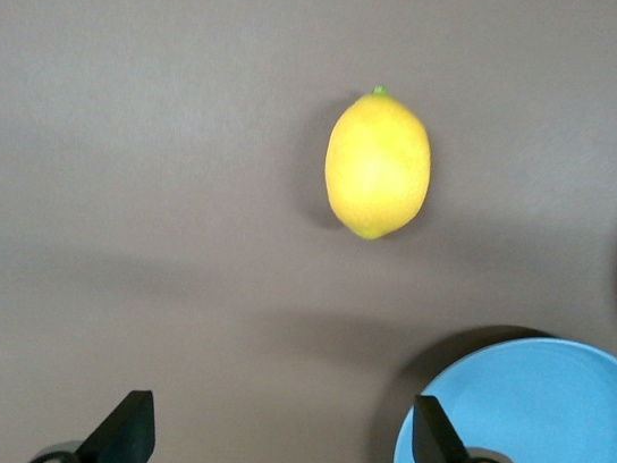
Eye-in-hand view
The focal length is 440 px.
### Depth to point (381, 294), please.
around 32.5 cm

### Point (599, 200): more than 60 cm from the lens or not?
nope

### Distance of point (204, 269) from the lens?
around 32.5 cm

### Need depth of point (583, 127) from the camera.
around 30.5 cm

